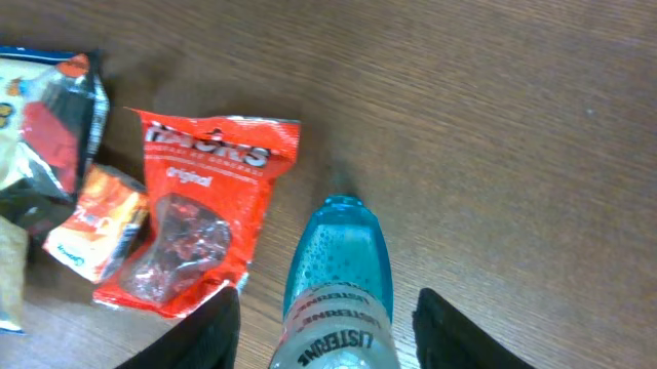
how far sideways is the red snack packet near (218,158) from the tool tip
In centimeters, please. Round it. left: 7 cm
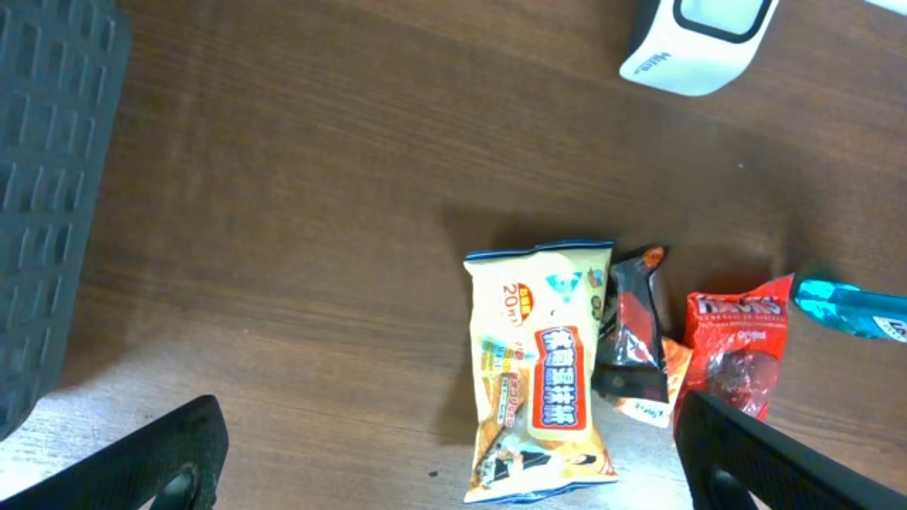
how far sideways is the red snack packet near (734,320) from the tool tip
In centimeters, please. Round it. right: 25 cm
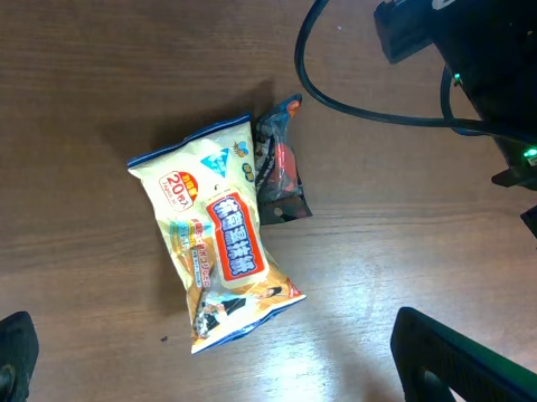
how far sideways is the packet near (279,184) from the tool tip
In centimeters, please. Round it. right: 6 cm
